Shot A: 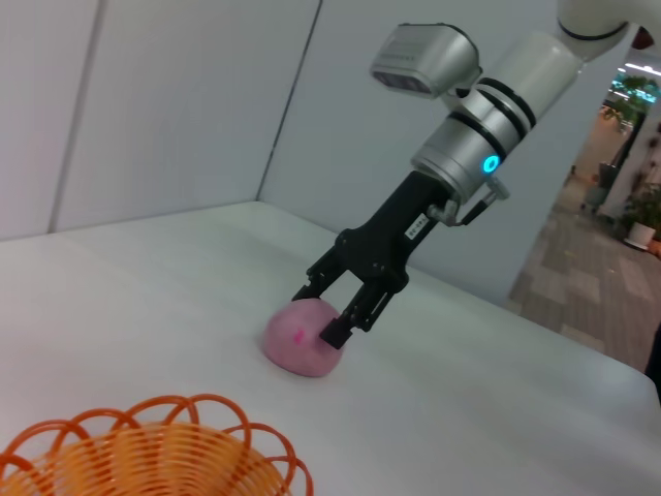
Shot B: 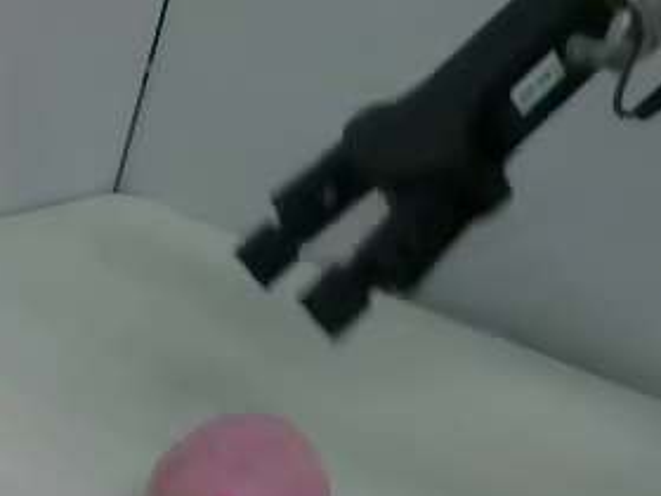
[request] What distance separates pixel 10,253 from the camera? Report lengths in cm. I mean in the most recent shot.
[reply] About 74.8 cm
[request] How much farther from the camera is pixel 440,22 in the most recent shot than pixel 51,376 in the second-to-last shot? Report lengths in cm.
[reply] 47.3 cm
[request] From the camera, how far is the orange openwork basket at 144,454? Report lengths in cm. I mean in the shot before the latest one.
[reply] About 31.3 cm
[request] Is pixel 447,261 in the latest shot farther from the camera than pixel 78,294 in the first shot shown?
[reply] Yes
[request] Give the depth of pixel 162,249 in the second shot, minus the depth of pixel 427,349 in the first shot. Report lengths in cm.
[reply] 21.8 cm
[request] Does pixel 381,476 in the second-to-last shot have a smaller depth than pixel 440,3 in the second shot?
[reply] Yes
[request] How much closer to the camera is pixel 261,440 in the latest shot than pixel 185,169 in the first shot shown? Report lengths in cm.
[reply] 23.1 cm
